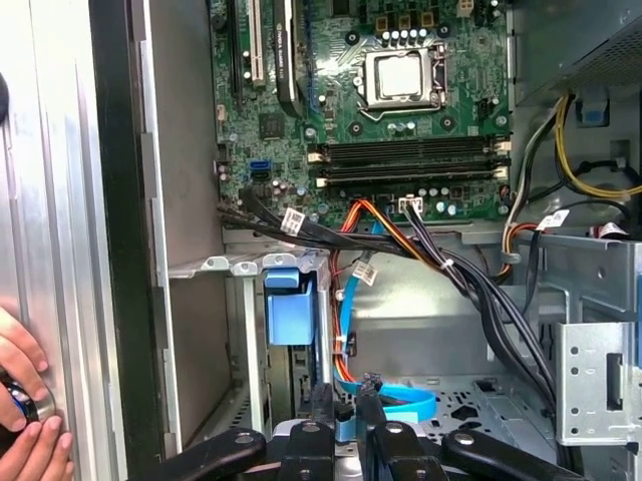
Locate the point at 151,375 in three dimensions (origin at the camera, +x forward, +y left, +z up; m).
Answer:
(0.196, 0.084, -0.065)

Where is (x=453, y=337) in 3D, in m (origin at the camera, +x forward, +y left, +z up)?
(0.356, -0.119, -0.083)

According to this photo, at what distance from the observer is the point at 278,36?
268 mm

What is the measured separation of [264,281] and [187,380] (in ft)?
0.360

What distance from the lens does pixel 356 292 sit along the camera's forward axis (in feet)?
1.187

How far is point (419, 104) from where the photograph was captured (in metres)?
0.324

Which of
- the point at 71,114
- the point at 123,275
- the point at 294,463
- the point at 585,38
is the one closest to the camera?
the point at 294,463

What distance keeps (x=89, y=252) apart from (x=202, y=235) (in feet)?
0.496

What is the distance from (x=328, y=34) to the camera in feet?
1.088

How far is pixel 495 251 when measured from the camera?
340mm

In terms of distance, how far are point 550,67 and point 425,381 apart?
270 mm

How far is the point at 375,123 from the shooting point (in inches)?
13.07

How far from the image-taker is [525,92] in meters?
0.312

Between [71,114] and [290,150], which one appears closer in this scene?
[290,150]

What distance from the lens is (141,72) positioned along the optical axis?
0.628ft

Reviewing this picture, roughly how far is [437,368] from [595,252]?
0.186m

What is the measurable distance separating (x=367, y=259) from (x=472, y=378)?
15.9 cm

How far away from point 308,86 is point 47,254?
0.296 m

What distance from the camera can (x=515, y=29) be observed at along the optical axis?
0.326m

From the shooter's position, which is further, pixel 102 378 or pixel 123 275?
pixel 102 378

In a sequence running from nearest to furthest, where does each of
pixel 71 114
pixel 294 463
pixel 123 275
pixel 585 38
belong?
pixel 294 463 < pixel 123 275 < pixel 585 38 < pixel 71 114

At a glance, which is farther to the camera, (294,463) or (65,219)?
(65,219)

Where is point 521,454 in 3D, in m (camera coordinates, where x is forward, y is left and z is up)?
(0.100, -0.051, -0.053)
